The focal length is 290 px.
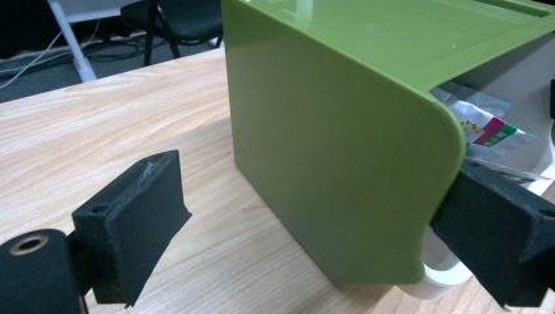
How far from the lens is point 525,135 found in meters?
0.154

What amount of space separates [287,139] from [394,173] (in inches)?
2.48

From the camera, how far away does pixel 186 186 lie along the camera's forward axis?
0.213 m

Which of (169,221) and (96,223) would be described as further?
(169,221)

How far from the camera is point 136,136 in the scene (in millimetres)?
251

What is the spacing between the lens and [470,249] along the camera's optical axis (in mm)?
68

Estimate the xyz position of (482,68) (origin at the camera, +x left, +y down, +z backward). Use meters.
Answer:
(-0.128, -0.056, -0.176)

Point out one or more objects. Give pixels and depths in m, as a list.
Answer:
- green box [340, 151]: 0.112 m

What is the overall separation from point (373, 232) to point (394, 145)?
0.042m

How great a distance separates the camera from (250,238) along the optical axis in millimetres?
185

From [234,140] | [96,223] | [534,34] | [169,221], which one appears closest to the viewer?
[96,223]

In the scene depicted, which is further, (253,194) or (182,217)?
(253,194)

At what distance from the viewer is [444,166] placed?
0.246ft

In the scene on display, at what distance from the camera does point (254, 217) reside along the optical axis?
19.6cm

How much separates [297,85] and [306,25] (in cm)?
2.3

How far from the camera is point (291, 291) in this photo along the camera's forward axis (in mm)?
162

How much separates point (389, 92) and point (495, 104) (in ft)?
0.451

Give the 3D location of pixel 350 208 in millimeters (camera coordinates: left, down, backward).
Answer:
(-31, 22, -122)
